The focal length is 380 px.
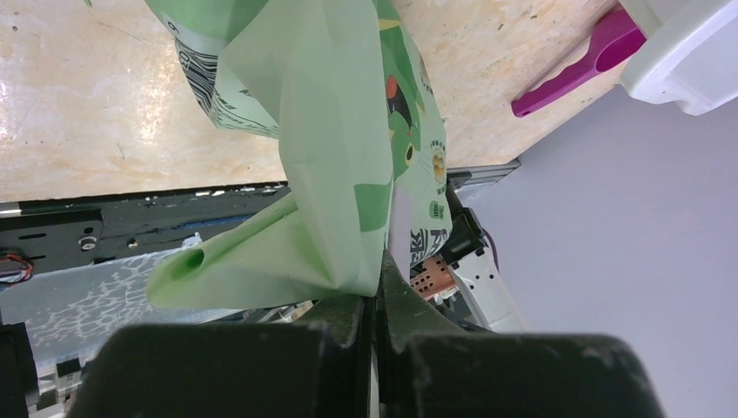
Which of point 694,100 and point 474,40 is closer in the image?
point 694,100

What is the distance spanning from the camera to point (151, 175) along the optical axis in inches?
12.03

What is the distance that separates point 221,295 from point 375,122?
0.215 ft

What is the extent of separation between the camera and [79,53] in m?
0.189

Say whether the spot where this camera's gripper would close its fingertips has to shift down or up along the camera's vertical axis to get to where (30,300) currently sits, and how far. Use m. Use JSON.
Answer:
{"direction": "down", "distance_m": 0.074}

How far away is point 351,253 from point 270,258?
23 mm

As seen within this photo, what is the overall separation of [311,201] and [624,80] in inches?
5.38

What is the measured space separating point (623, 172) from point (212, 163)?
765 mm

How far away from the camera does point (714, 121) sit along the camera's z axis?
644mm

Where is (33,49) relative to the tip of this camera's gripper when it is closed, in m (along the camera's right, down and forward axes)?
(-0.163, -0.096, 0.029)

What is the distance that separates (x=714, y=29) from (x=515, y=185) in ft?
2.678

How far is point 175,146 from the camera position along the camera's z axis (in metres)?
0.286

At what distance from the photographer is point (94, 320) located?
51.1 centimetres

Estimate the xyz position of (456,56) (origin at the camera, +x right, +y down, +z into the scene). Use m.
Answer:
(0.076, -0.142, 0.349)

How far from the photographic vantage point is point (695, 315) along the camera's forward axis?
0.696 metres

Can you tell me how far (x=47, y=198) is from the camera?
273mm

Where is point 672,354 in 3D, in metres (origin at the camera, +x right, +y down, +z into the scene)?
(0.582, 0.285, 0.727)

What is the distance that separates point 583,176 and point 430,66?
60.3 cm

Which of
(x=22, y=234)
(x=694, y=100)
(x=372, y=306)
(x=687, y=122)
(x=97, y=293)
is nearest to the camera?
(x=372, y=306)

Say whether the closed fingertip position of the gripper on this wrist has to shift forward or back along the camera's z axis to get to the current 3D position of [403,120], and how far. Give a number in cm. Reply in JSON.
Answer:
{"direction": "forward", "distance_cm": 4.5}

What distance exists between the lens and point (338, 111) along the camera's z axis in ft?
0.330

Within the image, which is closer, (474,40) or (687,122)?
(474,40)

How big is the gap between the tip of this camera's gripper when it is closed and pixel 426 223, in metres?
0.071

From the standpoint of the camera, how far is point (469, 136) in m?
0.563

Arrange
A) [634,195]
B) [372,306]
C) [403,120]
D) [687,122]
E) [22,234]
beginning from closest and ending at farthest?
1. [372,306]
2. [403,120]
3. [22,234]
4. [687,122]
5. [634,195]

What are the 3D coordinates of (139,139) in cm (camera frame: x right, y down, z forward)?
(-16.6, -4.9, 26.3)

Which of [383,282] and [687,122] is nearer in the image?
[383,282]
